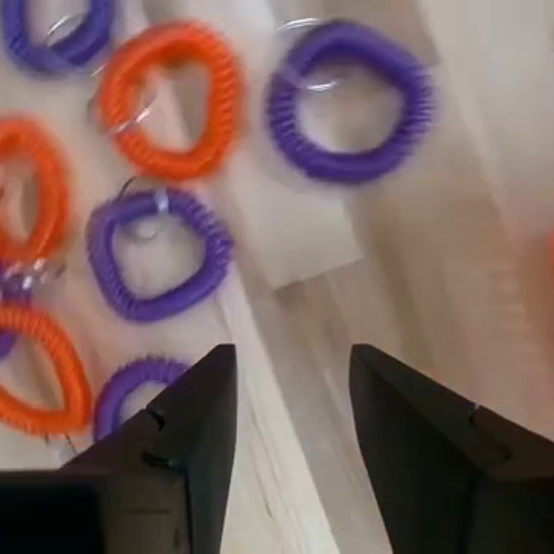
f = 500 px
Determine whether the orange keychain at (x=165, y=96) must be displaced right or left in the image frame to align with the gripper.
Answer:
Right.
Which sideways direction should the gripper take to stay clear of the purple keychain at (x=156, y=250)?
Answer:
Right.
